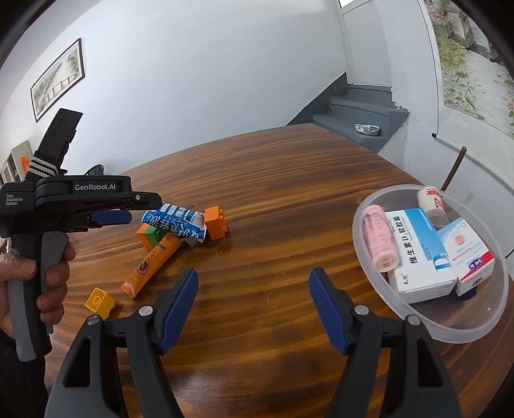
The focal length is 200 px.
Query: Would rotating the camera to the right push the pink roll further from the centre of view?
Result: no
Query: If you extend the line from the orange block near (216,222) through the pink roll beyond the pink roll, does it keep heading right or left horizontally?
Result: right
Query: In a re-render with exponential distance fog, which would show weaker contrast, the pink roll or the tube?
Result: the tube
Query: Should a person facing the camera turn right to look at the packet near (175,223)?
Result: yes
